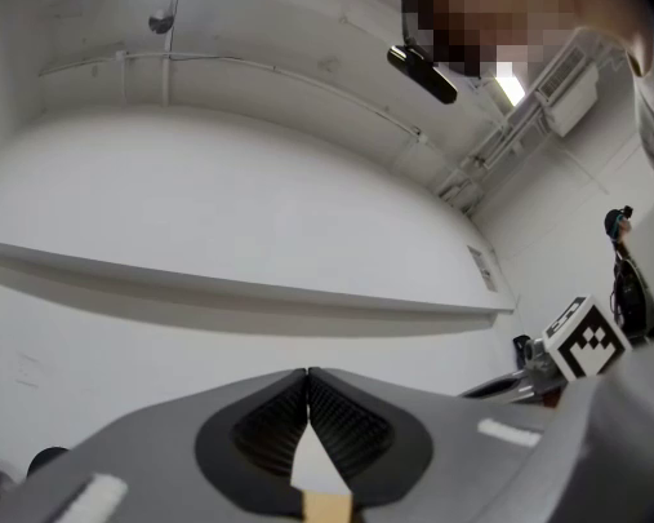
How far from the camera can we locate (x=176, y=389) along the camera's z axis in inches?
17.90

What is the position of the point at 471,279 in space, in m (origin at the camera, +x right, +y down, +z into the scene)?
(1.285, 0.141, 1.555)

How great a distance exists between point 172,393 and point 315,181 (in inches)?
50.66

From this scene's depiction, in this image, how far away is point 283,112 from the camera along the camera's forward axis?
143.8 centimetres

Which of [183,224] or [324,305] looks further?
[324,305]

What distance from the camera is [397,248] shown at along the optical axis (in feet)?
3.905

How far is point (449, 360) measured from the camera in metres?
1.135

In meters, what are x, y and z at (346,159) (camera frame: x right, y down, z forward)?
(0.185, -0.901, 1.641)

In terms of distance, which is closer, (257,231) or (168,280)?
(168,280)

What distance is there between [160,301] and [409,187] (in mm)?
2292

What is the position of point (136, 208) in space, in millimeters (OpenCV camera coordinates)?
(-759, -233, 557)

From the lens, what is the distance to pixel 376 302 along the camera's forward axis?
0.938 meters

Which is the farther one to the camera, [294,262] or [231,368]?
[294,262]

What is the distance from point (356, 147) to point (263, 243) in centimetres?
160.2

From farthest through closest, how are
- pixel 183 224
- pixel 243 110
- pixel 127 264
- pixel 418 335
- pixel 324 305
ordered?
pixel 243 110
pixel 418 335
pixel 324 305
pixel 183 224
pixel 127 264

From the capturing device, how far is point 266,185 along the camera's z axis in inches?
37.96

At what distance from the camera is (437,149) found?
1824mm

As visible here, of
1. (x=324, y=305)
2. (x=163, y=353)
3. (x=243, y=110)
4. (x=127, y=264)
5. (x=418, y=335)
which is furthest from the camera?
(x=243, y=110)

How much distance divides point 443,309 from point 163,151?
1968 mm

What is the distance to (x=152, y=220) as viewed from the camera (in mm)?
572

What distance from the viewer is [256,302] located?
76.3 cm

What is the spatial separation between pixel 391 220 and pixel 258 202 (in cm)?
91.9

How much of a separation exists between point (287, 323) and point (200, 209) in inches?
24.00
